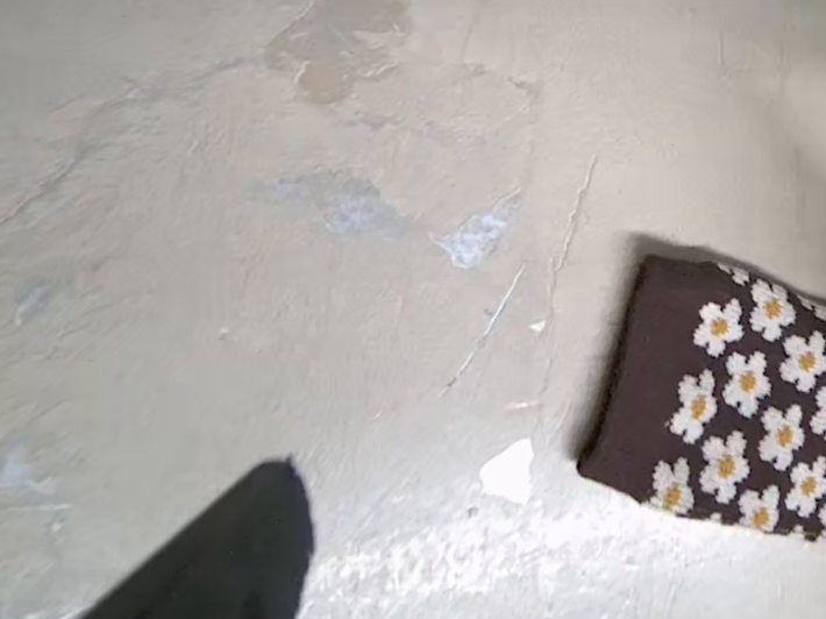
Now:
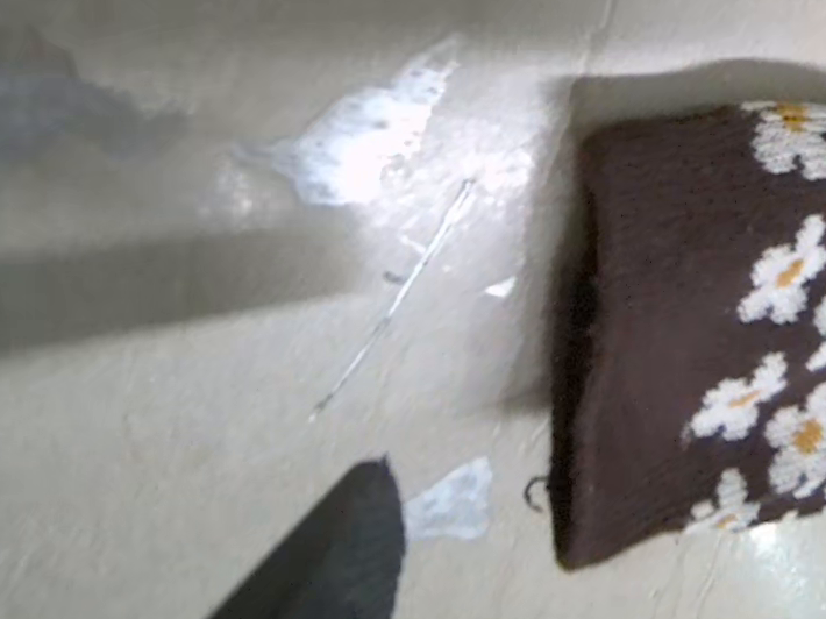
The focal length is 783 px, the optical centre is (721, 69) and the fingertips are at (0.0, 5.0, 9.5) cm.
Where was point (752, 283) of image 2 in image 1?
[700, 323]
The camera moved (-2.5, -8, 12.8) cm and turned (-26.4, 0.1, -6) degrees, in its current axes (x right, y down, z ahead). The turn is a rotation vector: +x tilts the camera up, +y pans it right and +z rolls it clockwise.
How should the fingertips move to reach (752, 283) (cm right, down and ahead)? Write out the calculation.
Match in image 1: (700, 323)
Lens distortion: small
Corrected for the turn = (700, 323) rotated by (26.4, -0.1, 6) degrees = (693, -50)
Disparity in y = -50 - 283 = -333 px
Pixels from centre = -50 - 69 = -119 px
Depth = (focal length * move down - pixels from centre * move ahead) / disparity = (783 * (-8) - (-119) * 12.8) / (-333) = (-6264 - (-1523.2)) / (-333) = -4740.8 / (-333) = 14.2 cm
Right of the camera ≈ 0.6 cm
Down from the camera ≈ 3.6 cm
From the fingertips = (right, down, depth) - fingertips = (0.6, 3.6, 14.2) - (0.0, 5.0, 9.5) = (0.6, -1.4, 4.7) cm
Between the fingers? no
